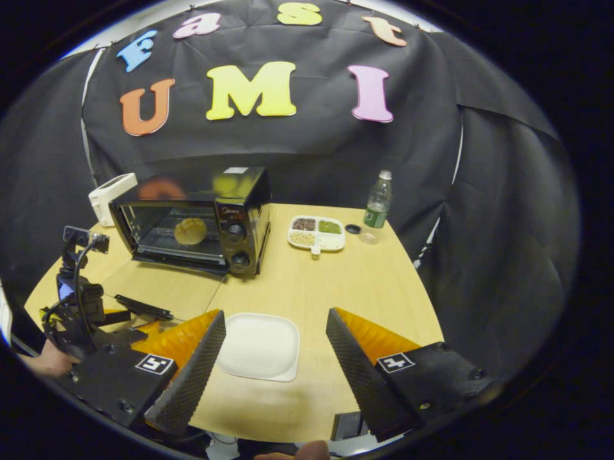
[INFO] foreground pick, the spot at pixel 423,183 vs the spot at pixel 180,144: spot at pixel 180,144
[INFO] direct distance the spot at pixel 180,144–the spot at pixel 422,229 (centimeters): 121.3
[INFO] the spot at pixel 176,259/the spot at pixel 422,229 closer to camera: spot at pixel 176,259
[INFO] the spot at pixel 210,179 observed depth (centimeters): 41.9
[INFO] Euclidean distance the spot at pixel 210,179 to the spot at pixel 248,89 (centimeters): 51.5
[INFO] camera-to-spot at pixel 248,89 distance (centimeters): 58.6
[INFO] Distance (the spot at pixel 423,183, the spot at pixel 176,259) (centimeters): 98.0
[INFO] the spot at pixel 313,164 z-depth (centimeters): 76.4
